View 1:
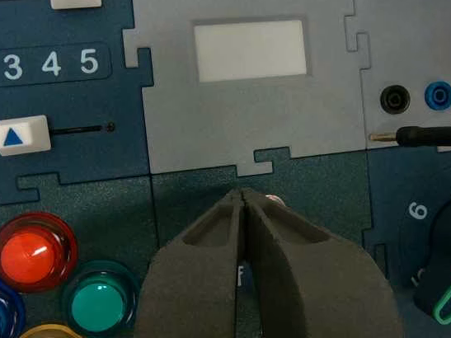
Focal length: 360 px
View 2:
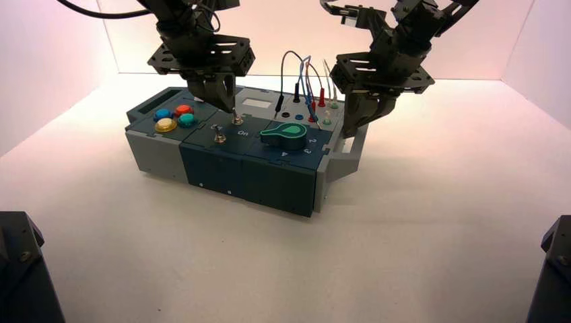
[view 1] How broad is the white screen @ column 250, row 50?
Approximately 25 millimetres
